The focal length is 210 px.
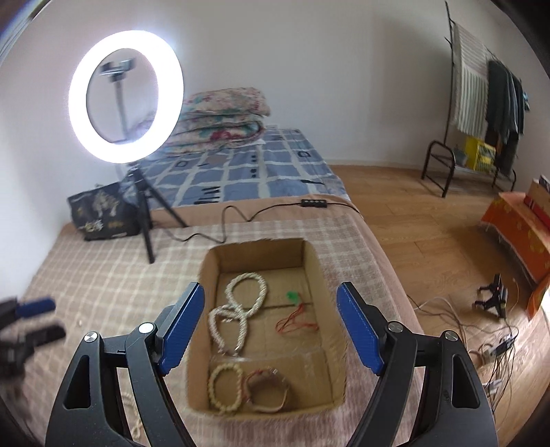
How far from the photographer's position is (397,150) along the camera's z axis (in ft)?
4.992

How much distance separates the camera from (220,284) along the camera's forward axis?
0.348 m

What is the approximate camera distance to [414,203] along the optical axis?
1150 millimetres

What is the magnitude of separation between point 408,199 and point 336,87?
94.1cm

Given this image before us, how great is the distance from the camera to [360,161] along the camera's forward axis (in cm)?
160.4

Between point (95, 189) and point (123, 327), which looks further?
point (95, 189)

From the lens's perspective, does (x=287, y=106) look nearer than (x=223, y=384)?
No

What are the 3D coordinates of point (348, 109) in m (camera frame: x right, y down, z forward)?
(0.584, -0.897, 1.343)

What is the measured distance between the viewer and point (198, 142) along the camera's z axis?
1.022 m

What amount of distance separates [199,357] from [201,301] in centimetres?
17.2

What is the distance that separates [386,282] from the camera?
347 mm

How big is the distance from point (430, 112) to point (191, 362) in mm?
2175

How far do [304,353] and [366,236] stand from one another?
30.6 centimetres

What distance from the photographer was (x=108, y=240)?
0.463 m

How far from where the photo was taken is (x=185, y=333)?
8.1cm

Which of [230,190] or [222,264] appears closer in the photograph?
[222,264]

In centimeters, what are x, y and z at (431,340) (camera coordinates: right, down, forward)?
(6.9, 4.8, 6.1)

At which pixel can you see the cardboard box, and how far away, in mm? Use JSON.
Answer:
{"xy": [309, 261], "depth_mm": 337}
